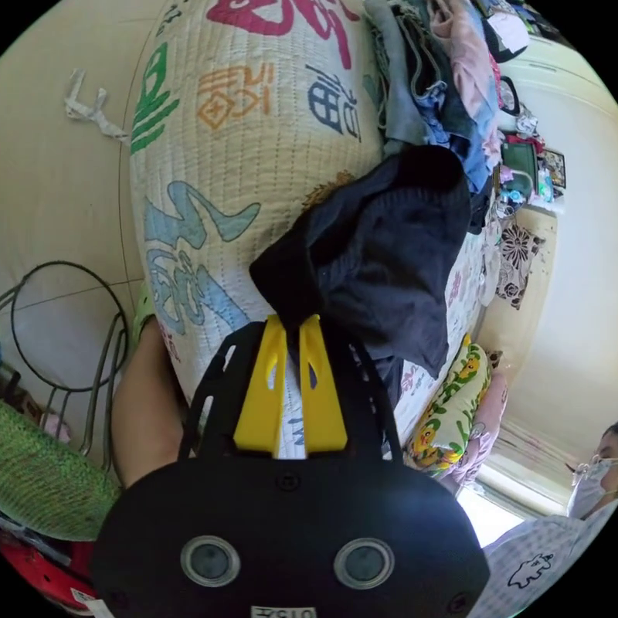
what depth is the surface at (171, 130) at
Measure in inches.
~4.9 in
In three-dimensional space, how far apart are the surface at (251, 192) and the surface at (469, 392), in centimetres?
~151.6 cm
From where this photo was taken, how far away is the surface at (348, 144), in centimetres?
~17.6 cm
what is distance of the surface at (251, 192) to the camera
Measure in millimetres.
~147 mm
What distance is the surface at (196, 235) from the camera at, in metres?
~0.161 m
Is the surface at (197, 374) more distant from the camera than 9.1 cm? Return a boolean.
true
